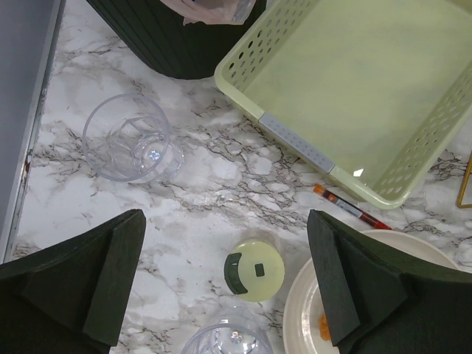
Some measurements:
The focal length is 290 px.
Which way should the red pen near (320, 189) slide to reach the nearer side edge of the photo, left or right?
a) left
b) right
b)
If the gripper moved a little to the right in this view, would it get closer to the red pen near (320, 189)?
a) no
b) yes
b)
